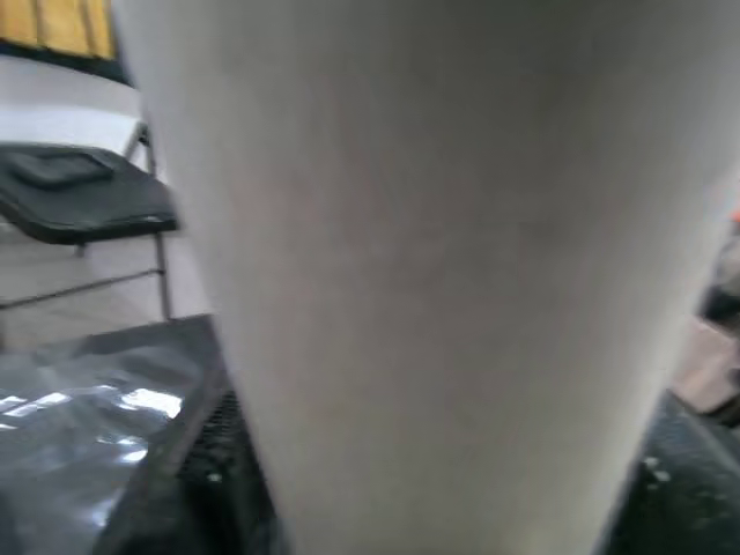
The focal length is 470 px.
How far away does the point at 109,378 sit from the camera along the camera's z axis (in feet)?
0.810

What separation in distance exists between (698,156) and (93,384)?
270 mm

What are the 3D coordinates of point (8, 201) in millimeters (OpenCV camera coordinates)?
(-665, -133, 853)

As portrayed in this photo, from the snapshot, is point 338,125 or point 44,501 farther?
point 44,501

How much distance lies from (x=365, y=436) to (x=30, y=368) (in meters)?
0.246

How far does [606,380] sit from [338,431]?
3.1 cm

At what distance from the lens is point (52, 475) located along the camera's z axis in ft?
0.646

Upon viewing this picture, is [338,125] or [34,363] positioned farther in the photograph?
[34,363]

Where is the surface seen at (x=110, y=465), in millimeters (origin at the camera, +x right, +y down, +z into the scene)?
(-118, 86, 211)

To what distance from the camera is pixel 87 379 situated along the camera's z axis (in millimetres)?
240

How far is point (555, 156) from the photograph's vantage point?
4.4 centimetres

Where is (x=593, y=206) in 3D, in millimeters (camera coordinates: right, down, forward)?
(21, -7, 46)

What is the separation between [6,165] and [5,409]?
95.4cm

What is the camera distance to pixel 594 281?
0.158 feet

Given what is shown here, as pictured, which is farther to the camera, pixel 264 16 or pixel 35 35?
pixel 35 35

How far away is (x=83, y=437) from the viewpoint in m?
0.215

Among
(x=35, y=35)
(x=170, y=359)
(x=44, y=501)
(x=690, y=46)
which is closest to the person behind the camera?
(x=690, y=46)

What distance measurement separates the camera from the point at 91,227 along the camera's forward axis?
0.907m

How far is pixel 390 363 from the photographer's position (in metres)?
0.051

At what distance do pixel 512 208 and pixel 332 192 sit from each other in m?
0.018

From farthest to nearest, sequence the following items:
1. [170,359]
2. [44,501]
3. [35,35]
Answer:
[35,35] → [170,359] → [44,501]

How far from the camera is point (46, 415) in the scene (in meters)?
0.216
